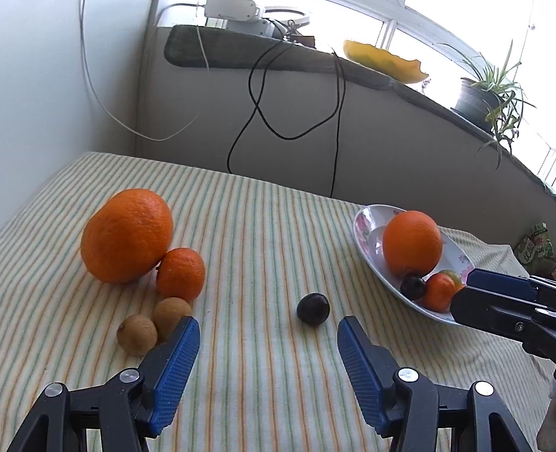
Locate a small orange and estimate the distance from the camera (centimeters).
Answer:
(181, 274), 17.1 centimeters

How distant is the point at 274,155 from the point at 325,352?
0.420 meters

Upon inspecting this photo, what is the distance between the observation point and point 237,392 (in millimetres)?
140

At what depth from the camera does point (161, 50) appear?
39.5 centimetres

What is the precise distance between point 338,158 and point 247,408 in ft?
1.614

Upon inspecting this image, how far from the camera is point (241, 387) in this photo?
143mm

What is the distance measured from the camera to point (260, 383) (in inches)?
5.83

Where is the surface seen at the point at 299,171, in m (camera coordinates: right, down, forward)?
(0.044, -0.112, 0.553)

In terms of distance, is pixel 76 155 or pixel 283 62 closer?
pixel 76 155

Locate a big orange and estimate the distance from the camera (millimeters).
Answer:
(126,236), 150 millimeters

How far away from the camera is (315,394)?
5.90 inches

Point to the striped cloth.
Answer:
(265, 400)

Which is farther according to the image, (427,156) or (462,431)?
(427,156)

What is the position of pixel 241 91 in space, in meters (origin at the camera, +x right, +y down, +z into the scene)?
(-0.063, -0.242, 0.450)

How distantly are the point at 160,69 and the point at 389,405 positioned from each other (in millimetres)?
549

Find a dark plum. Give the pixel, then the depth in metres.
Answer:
(312, 309), 0.191 metres

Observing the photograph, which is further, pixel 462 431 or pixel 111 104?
pixel 111 104

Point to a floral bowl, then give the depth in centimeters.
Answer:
[367,232], 28.3 centimeters

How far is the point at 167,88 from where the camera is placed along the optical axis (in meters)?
0.437

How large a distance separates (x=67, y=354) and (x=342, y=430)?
0.179 meters

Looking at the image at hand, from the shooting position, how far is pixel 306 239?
27.8 centimetres

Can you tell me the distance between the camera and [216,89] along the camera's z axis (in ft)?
1.464
